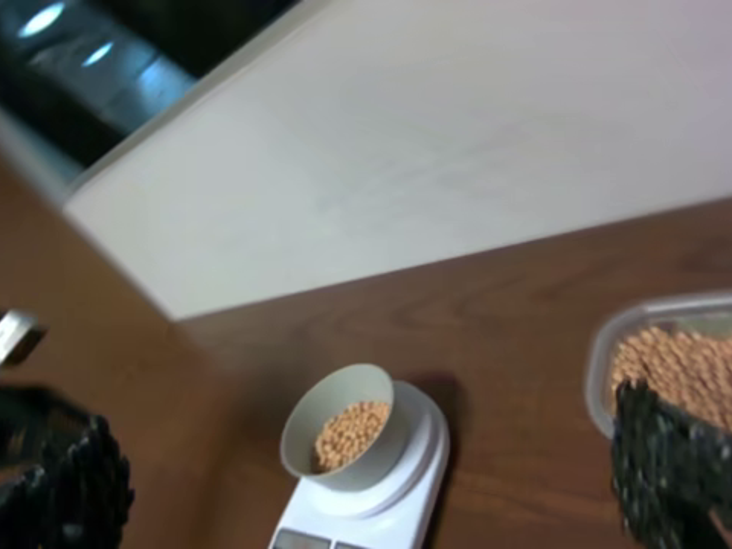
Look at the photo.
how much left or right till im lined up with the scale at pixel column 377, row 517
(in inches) right: 0.8 inches
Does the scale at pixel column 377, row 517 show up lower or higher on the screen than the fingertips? lower
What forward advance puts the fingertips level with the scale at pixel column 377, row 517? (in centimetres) around 22.1 centimetres
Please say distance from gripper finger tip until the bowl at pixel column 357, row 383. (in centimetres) around 40.8 centimetres
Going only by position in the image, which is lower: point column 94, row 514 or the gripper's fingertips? point column 94, row 514
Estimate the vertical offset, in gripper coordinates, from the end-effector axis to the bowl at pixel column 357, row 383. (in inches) down: 9.3 inches
